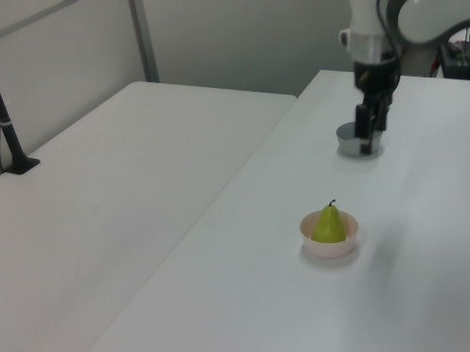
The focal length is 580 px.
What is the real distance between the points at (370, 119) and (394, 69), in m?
0.095
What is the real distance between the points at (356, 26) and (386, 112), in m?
0.207
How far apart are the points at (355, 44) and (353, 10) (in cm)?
5.2
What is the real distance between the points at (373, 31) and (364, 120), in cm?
14.9
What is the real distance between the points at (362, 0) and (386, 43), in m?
0.078
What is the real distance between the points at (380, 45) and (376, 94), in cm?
9.2
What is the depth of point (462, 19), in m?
0.811
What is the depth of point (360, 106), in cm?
99.8
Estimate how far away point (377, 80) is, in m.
0.991
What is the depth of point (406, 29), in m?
0.831
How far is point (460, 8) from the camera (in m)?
0.802
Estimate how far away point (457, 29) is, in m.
0.824
